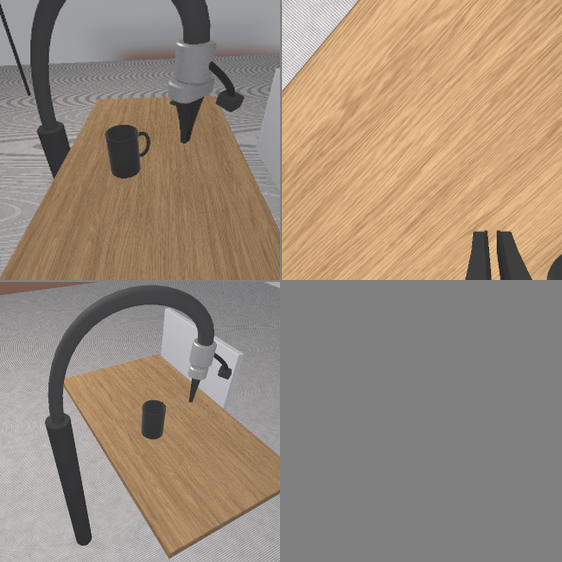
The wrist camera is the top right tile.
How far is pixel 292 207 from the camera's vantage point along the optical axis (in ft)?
0.831

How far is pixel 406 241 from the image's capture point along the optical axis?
243 mm

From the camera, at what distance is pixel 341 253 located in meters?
0.258

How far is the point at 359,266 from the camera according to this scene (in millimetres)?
259

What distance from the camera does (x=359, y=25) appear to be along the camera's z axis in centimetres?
20.0

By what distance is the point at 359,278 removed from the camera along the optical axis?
262 mm

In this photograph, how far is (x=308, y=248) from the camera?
0.861ft

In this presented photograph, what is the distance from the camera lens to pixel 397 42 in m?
0.197

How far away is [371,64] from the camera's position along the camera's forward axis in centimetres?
20.6
